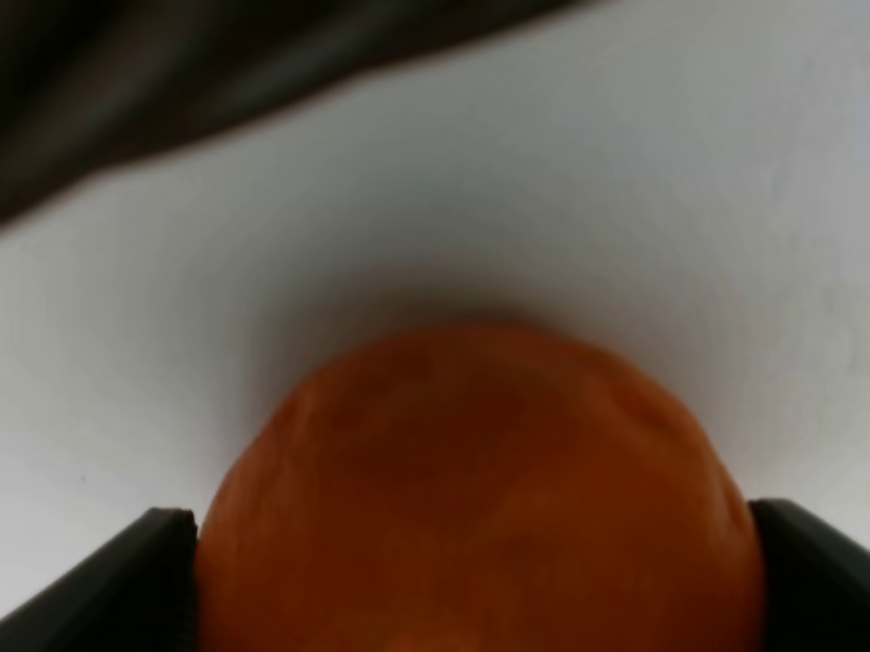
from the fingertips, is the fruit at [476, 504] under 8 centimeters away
yes
